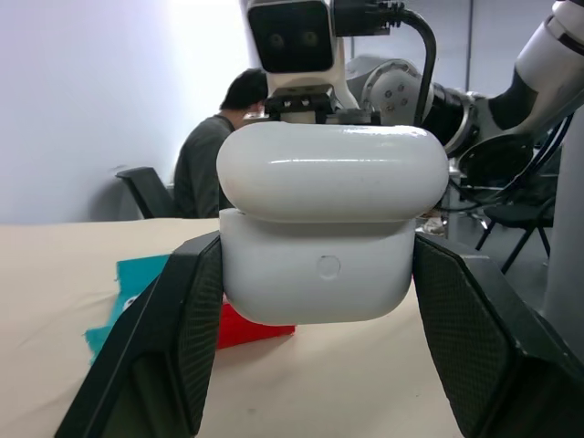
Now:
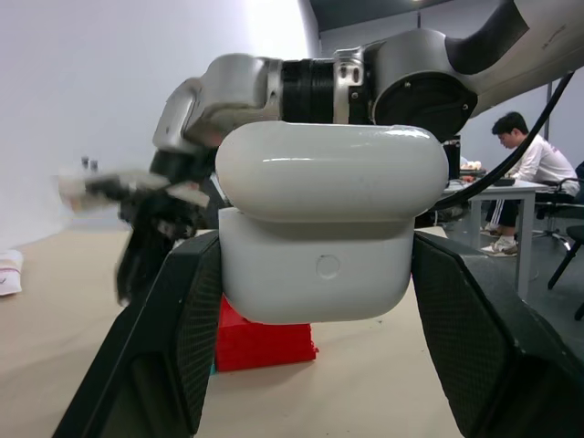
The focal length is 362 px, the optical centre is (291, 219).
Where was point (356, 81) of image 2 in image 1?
moved
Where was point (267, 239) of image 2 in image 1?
moved
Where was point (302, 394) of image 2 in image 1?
[284, 365]
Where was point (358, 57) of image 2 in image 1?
moved
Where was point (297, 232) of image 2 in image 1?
moved
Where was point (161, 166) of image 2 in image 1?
moved
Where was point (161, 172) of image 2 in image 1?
moved
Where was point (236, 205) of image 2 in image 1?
on the gripper
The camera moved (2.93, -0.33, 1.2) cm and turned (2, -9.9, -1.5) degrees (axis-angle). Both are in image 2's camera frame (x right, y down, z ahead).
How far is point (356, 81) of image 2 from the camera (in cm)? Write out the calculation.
In image 1: it moved, so can't triangulate
Depth ≈ 25.4 cm
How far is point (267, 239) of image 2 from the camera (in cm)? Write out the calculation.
In image 1: it moved, so can't triangulate
Depth ≈ 8.7 cm
